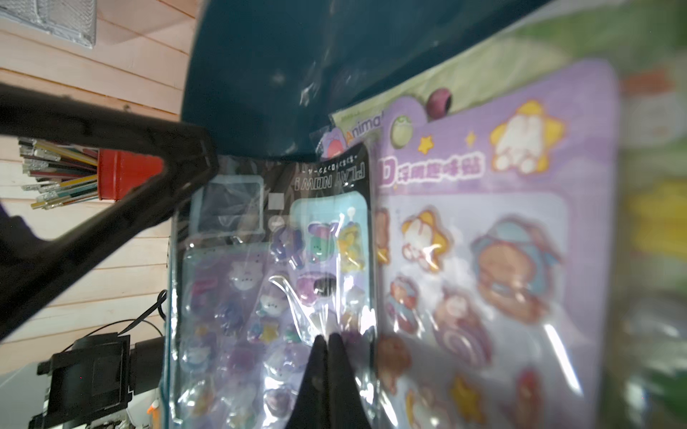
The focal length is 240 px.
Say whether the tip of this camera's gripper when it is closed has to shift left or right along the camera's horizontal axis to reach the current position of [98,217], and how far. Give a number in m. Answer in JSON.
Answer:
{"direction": "left", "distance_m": 0.065}

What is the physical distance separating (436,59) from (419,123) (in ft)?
0.053

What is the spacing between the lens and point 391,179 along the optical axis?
77mm

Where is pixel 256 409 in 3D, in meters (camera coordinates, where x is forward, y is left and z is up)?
(0.101, 0.031, -0.078)

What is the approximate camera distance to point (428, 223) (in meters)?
0.067

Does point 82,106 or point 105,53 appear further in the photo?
point 105,53

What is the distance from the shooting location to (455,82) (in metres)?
0.062

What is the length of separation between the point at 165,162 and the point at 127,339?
1.171 feet

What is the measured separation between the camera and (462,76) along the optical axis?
0.060m

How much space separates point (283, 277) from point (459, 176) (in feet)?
0.266

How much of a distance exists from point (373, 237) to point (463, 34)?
0.057m

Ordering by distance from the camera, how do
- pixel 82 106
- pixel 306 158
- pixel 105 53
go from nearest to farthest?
pixel 82 106 → pixel 306 158 → pixel 105 53

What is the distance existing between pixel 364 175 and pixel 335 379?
60 millimetres

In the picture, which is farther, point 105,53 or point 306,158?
point 105,53

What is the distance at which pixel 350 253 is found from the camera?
0.291 ft

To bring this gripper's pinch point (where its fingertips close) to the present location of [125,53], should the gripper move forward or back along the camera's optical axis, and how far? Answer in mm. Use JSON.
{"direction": "forward", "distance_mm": 326}

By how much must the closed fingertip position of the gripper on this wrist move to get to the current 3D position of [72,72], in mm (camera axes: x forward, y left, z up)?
(296, 422, 263)

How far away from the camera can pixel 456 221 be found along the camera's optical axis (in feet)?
0.203

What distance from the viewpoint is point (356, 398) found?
2.54 inches

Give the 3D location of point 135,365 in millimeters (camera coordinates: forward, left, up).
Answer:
(301, 244, -181)

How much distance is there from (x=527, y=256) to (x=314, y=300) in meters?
0.075

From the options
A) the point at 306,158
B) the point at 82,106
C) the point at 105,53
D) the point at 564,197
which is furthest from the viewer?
the point at 105,53

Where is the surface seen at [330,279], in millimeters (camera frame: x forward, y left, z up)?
(96, 0, -25)

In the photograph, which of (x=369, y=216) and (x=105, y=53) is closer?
(x=369, y=216)

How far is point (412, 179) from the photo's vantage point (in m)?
0.071

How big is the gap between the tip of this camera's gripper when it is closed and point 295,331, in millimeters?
19

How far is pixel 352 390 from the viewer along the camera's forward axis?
6.7cm
